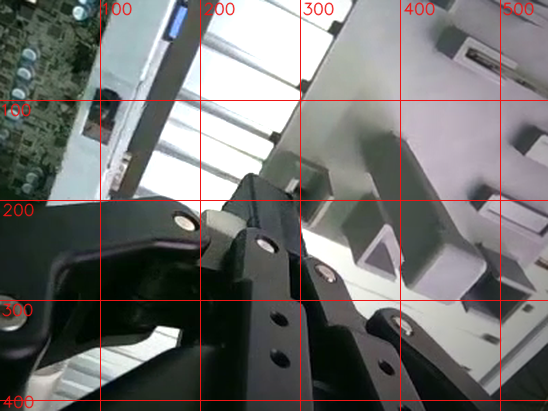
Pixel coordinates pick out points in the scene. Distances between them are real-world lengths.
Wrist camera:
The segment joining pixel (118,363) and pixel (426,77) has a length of 33 cm.
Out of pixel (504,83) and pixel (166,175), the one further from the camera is pixel (166,175).
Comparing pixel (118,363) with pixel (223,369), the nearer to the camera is pixel (223,369).
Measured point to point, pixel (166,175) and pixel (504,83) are 22 cm apart.
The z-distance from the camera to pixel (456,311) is 46 cm.
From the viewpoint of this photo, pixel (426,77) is 35 cm away.
